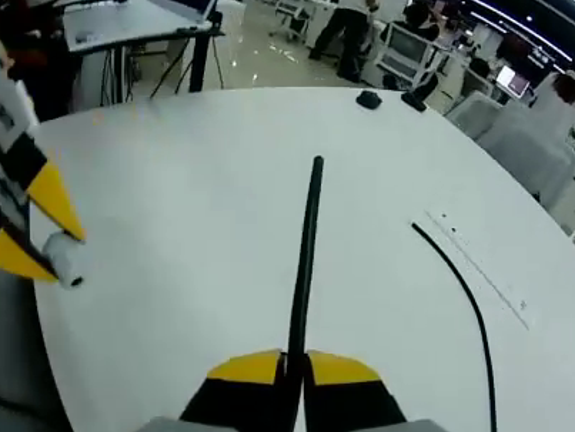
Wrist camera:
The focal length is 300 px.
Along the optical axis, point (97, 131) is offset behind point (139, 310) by 161 mm.
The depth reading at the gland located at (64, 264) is 126 mm.
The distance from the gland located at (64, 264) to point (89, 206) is 238 mm.
